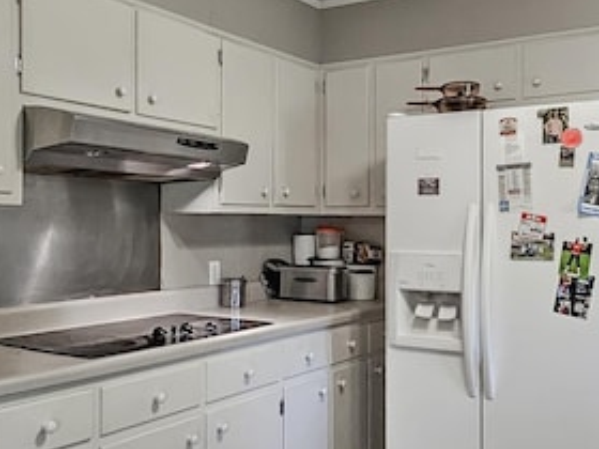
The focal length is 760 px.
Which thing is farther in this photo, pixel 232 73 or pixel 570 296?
pixel 232 73

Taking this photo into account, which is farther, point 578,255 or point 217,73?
point 217,73

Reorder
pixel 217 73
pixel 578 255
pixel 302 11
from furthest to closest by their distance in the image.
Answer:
pixel 302 11
pixel 217 73
pixel 578 255

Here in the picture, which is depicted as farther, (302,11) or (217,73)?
(302,11)

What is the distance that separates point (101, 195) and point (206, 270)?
735 millimetres

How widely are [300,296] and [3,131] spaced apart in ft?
6.04

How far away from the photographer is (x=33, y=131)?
248cm

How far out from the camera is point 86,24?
8.92ft

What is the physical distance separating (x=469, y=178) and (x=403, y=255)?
16.1 inches

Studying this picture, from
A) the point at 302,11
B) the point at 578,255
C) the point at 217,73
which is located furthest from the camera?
the point at 302,11

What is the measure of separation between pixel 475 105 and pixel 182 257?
1486 millimetres

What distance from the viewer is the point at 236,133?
347cm

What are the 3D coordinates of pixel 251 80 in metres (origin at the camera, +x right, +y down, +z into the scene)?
(-0.23, -0.67, 3.59)

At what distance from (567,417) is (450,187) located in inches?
38.1

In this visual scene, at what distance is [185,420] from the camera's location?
253 centimetres

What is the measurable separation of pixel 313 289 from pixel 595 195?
1.55m

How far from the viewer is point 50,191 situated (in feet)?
9.60

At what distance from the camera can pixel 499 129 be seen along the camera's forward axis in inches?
113

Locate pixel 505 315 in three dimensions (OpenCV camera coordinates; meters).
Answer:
(0.78, 0.35, 2.85)

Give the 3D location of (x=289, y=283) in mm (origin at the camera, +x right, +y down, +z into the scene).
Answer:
(-50, 307, 3883)

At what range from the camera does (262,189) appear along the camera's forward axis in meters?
3.67

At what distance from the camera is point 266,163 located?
3.70 m

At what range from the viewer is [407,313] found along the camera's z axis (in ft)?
10.2
